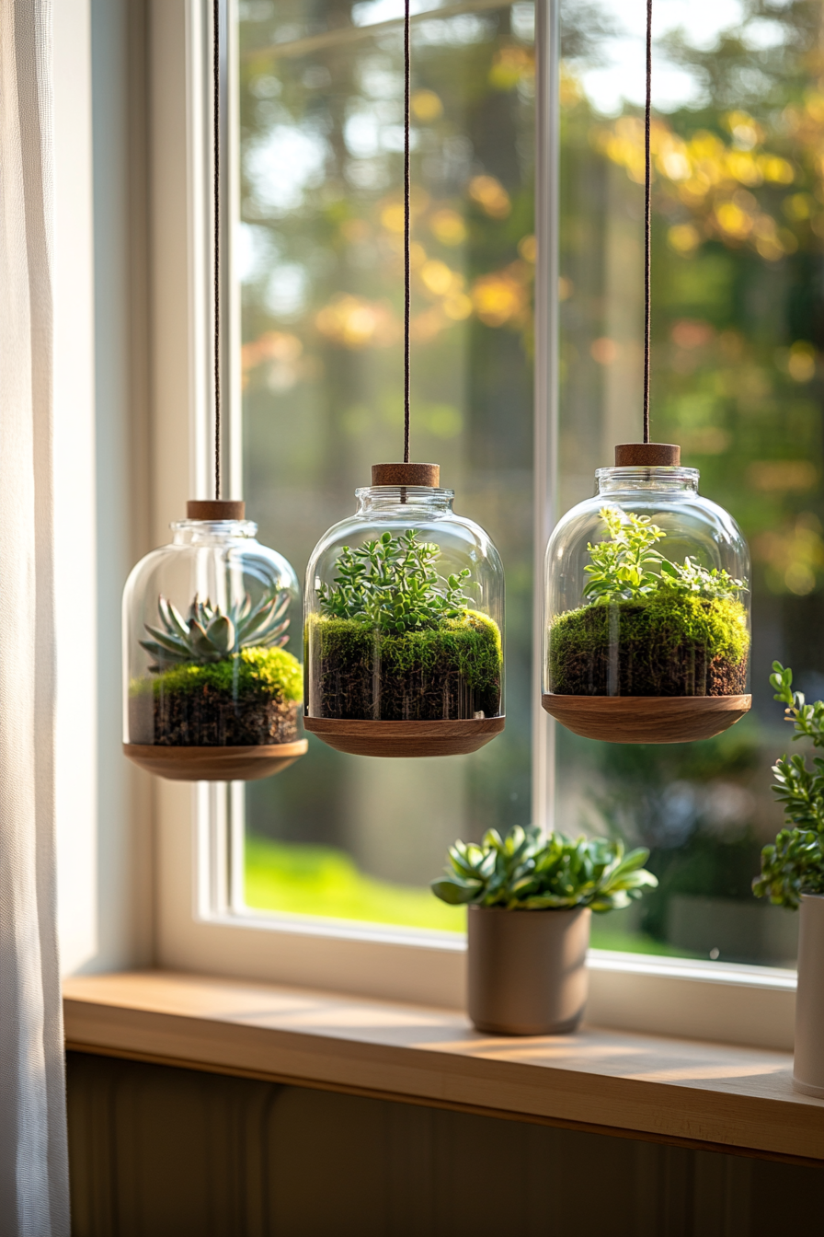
- Can you tell how far the glass terrarium jar seen at (647, 610) is from the camera? Roughly is fine.
- I'd estimate 91 cm.
- Can you tell how far the potted succulent plant seen at (536, 921) is from the camera? Roughly is fine.
- I'd estimate 111 cm.
- Can you tell how far the hanging glass terrarium seen at (211, 629) is from the camera? Roughly is fine.
- I'd estimate 101 cm.
- Can you tell how far the beige ceramic pot seen at (528, 970) is from the camera? Roughly is fine.
- I'd estimate 111 cm.
